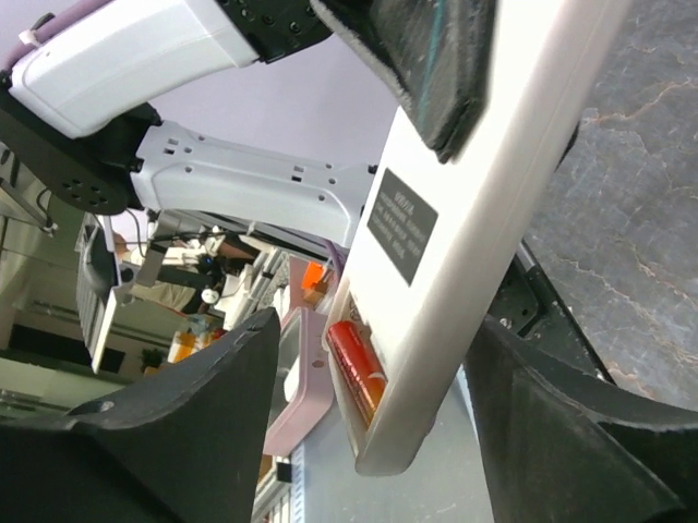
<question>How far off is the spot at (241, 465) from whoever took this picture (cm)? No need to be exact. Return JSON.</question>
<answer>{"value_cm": 11}</answer>
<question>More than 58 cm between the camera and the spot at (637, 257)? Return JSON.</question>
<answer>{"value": false}</answer>
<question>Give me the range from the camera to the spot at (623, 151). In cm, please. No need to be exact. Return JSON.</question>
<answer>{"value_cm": 37}</answer>
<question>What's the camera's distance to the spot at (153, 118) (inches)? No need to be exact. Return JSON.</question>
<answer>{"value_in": 15}</answer>
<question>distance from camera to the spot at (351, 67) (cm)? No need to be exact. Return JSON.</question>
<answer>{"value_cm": 65}</answer>
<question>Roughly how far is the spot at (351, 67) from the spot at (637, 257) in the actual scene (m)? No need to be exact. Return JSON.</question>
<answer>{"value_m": 0.46}</answer>
